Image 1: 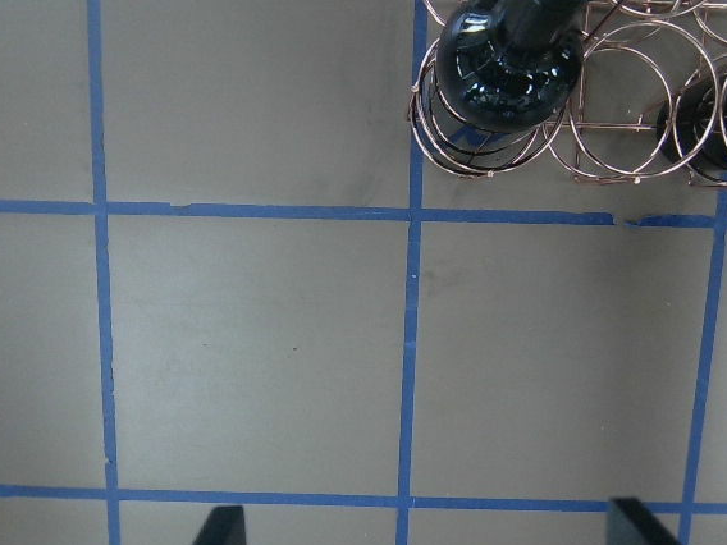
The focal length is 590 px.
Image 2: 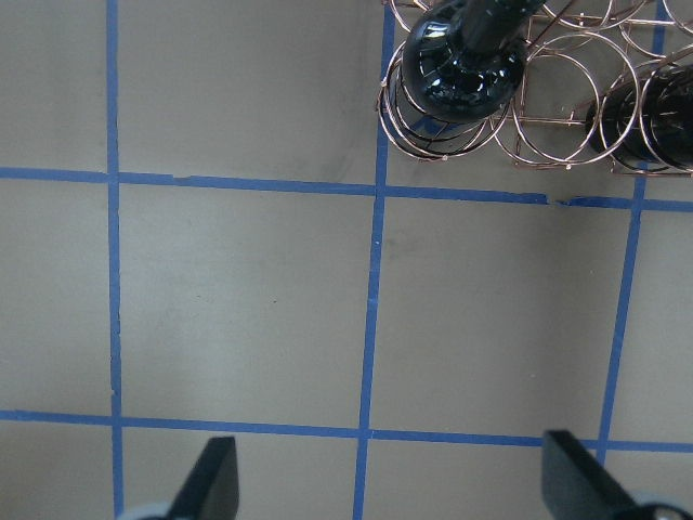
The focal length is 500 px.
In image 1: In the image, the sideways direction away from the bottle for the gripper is left.
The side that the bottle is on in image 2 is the right.
